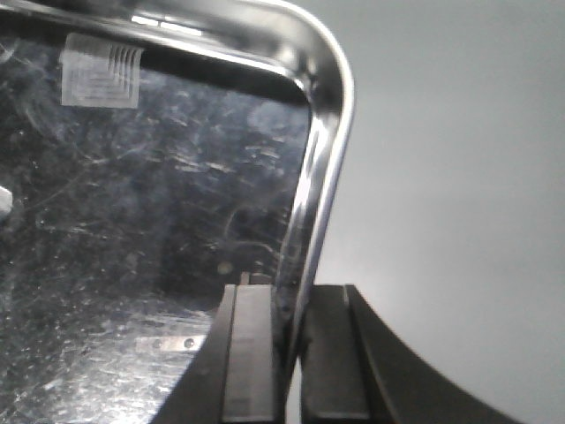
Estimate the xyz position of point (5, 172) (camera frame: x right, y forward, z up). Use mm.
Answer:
(-105, 167, 10)

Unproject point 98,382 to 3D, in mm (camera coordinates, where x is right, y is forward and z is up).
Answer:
(-66, 159, -66)

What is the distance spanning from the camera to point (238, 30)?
0.15m

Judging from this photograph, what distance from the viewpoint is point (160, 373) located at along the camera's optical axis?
15.7 centimetres

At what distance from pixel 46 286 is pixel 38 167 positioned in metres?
0.04

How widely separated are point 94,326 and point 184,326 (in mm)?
33

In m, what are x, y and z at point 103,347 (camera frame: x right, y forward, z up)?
(-0.065, 0.160, -0.054)

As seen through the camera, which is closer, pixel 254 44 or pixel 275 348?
pixel 275 348

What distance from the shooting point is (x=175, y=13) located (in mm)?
154

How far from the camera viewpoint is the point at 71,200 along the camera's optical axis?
0.546 ft

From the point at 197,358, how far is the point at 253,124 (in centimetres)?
10.0

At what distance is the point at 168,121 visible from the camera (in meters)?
0.17

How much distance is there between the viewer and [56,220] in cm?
16.5

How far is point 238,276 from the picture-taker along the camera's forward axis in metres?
0.16

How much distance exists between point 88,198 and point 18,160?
30 mm

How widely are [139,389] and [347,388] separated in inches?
4.09

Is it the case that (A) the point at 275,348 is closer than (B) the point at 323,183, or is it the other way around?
(A) the point at 275,348

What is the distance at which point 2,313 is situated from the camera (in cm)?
16.1

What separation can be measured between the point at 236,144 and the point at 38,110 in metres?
0.08

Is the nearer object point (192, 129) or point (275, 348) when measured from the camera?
point (275, 348)

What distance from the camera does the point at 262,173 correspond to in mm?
166
